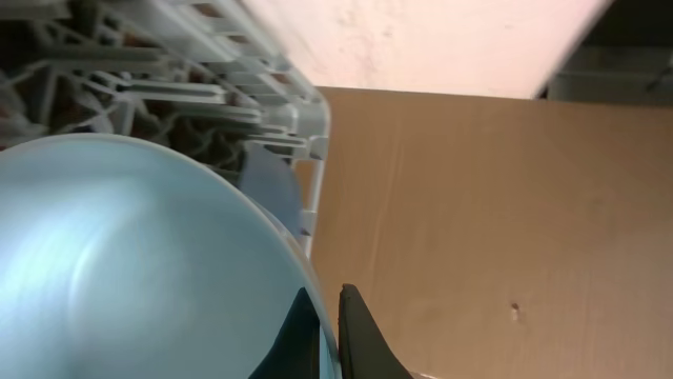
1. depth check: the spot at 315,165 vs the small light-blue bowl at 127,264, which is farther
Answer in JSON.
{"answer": "spot at 315,165"}
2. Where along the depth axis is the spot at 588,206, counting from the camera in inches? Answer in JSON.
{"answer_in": 17.4}
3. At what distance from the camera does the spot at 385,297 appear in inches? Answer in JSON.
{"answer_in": 19.6}
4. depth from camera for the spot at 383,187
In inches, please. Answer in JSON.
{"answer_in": 20.6}
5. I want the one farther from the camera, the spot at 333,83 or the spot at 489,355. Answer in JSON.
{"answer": "spot at 333,83"}
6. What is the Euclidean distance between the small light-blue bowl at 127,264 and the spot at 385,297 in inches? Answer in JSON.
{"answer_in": 16.5}
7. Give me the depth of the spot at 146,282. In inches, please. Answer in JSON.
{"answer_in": 5.1}
